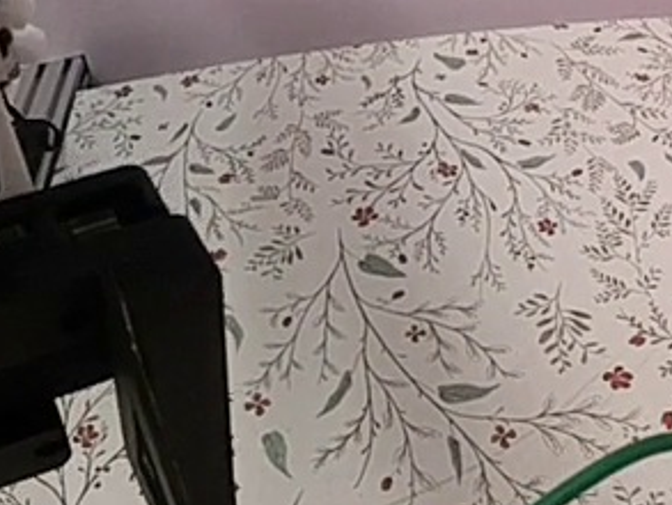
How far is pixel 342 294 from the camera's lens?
49.5 cm

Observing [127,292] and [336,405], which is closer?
[127,292]

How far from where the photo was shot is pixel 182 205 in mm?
573

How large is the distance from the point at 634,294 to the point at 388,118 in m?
0.248

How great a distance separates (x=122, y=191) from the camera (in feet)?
0.489

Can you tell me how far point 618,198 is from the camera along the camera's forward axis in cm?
53.3

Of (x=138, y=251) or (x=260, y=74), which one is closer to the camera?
(x=138, y=251)

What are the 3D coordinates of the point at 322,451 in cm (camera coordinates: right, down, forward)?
(-0.7, 10.7, 41.6)

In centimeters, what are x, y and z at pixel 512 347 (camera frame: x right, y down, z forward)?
(10.5, 5.5, 45.3)

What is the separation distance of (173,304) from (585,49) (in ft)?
2.059

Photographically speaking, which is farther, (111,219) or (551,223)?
(551,223)

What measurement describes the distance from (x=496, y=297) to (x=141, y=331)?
0.376m

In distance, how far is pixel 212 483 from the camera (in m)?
0.128

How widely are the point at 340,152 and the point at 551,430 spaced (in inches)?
10.96

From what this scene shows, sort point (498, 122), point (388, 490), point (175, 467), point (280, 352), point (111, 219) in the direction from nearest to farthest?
1. point (175, 467)
2. point (111, 219)
3. point (388, 490)
4. point (280, 352)
5. point (498, 122)

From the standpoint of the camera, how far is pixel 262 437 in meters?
0.426

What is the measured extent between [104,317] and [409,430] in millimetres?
304

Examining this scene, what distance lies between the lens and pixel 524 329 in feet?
1.514

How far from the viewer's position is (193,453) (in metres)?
0.128

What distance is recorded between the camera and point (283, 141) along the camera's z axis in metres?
0.613

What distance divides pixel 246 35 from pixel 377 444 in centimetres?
48.5

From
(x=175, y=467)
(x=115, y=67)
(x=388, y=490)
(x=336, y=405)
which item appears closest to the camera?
(x=175, y=467)

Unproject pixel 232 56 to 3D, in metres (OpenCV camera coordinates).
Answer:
(-0.103, -0.201, 0.778)
